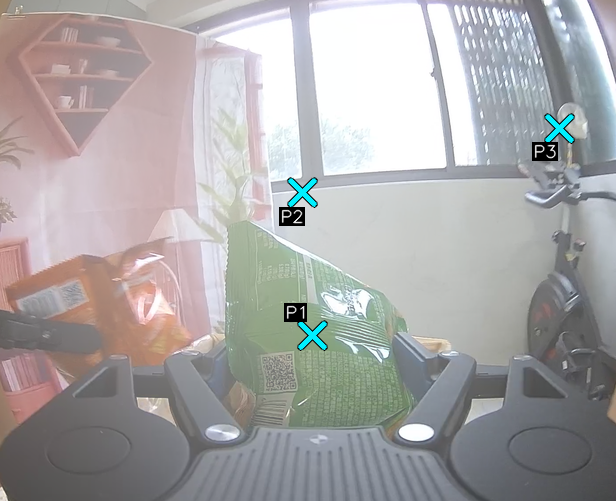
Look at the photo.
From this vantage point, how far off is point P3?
54.2 inches
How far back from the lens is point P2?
66.5 inches
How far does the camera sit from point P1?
4.4 inches
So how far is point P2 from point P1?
63.5 inches
